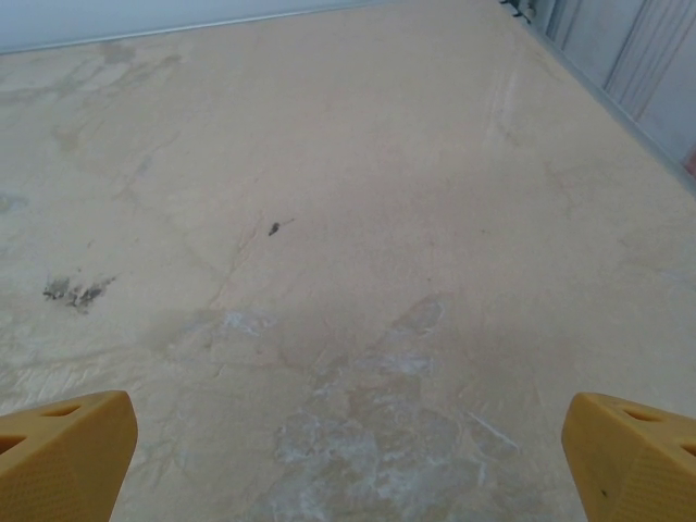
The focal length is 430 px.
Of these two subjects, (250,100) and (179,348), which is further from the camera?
(250,100)

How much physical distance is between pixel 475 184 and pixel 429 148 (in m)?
0.04

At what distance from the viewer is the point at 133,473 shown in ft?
0.50

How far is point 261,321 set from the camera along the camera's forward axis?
0.619ft

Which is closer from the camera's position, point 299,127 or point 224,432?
point 224,432

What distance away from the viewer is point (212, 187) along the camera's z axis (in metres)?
0.24

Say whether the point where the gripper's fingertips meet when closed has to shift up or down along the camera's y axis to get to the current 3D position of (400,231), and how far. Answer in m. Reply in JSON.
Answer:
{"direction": "up", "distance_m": 0.048}

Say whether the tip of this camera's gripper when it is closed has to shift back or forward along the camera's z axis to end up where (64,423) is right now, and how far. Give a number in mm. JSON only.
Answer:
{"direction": "back", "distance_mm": 18}

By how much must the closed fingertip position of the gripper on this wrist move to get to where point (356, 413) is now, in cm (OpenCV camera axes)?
(0.3, 2.5, 6.8)

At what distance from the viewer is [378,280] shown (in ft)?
0.65

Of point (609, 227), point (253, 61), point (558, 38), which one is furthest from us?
point (558, 38)

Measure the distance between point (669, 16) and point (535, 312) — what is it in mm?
264

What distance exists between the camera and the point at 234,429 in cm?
16.1

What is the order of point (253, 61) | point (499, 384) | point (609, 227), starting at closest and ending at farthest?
point (499, 384)
point (609, 227)
point (253, 61)

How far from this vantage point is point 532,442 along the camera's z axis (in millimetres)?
153

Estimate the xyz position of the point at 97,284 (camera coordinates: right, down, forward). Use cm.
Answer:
(-12.0, 1.3, 20.5)

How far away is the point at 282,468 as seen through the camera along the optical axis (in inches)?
5.95

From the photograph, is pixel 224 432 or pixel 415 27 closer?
pixel 224 432

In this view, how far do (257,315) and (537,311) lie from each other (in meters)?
0.12

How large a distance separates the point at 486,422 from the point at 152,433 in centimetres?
12.5

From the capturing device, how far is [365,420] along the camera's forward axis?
0.16 meters

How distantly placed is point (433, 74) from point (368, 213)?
0.15 meters

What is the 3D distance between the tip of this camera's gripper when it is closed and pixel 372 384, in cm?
7.7

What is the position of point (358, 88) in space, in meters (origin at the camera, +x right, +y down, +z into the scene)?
(0.009, -0.119, 0.300)

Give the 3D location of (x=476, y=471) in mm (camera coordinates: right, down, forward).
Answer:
(46, 74, 148)

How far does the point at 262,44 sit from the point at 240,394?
29.2 cm

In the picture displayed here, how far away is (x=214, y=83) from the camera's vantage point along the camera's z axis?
1.031 ft
